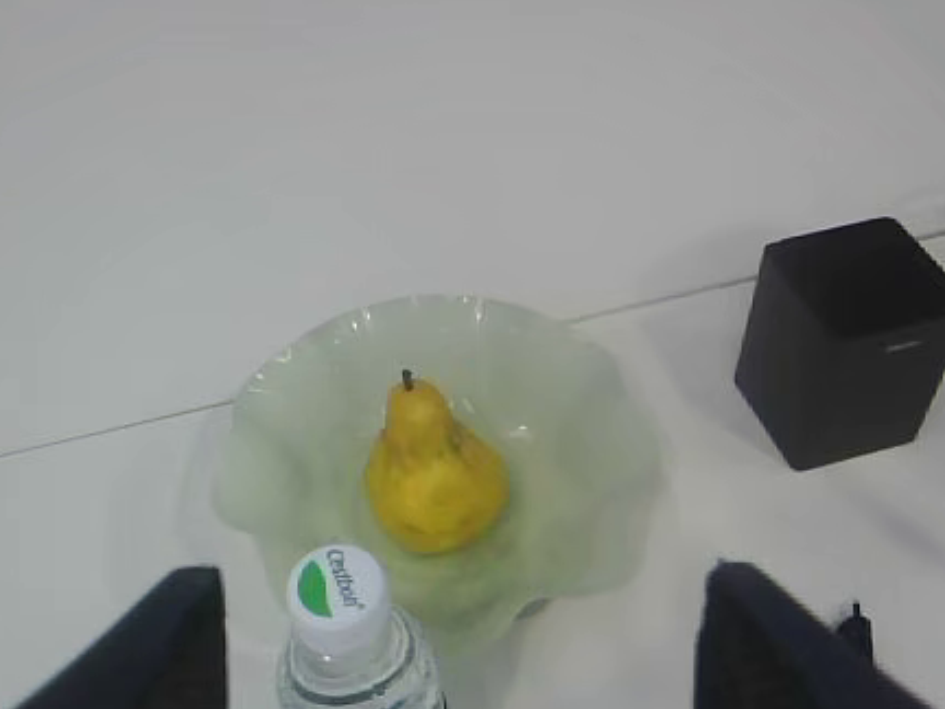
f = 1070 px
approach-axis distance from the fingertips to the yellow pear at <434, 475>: 0.357m
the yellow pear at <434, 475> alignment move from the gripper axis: left 0.008m and down 0.164m
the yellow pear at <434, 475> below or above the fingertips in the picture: above
